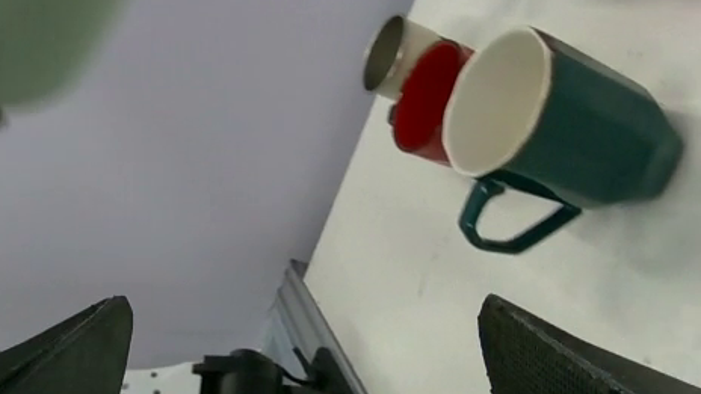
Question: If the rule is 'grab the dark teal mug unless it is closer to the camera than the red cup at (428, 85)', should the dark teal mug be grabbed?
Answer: No

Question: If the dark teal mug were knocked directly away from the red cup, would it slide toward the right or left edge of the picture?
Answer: Right

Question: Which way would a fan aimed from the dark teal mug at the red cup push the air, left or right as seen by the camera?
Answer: Left

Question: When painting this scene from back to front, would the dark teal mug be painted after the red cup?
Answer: Yes

